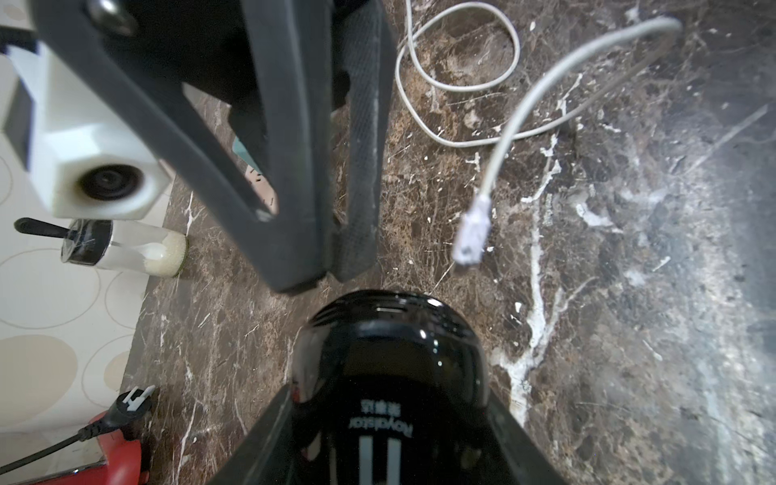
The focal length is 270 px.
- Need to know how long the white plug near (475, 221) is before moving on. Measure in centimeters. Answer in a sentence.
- It comes to about 4.9 centimeters.
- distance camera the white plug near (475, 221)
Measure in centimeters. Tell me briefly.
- 19.5 centimeters.
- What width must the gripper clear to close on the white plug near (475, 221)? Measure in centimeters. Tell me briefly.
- Around 2.1 centimeters, I'd say.
